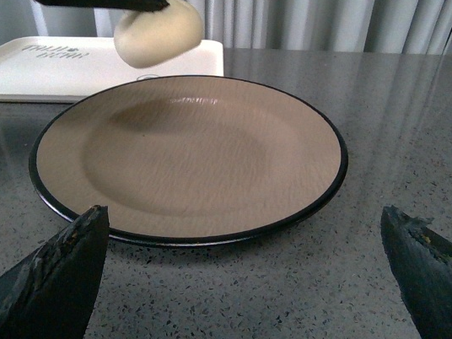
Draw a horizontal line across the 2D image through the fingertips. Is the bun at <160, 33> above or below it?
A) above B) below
A
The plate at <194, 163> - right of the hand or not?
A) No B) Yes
A
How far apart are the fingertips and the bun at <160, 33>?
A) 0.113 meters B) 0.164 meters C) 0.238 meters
B
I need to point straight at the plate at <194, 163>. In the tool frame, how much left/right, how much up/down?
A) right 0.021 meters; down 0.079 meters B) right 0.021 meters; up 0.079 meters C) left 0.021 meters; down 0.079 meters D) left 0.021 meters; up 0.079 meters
C
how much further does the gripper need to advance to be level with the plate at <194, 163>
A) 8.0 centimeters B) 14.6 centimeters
B
